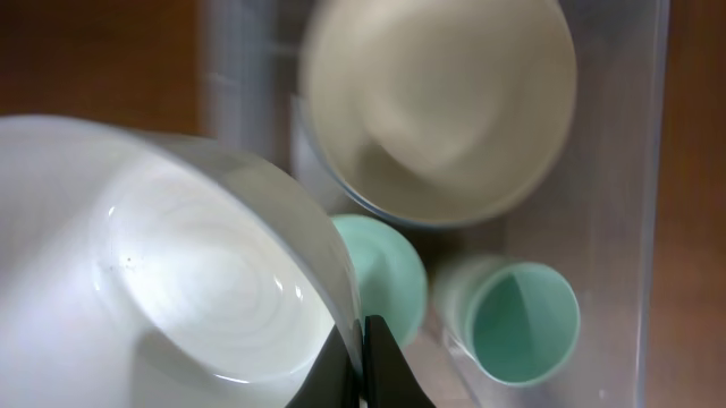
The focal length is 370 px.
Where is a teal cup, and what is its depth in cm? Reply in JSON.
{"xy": [505, 300], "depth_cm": 28.5}
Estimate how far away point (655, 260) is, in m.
0.40
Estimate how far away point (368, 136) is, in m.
0.32
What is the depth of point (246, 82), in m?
0.32
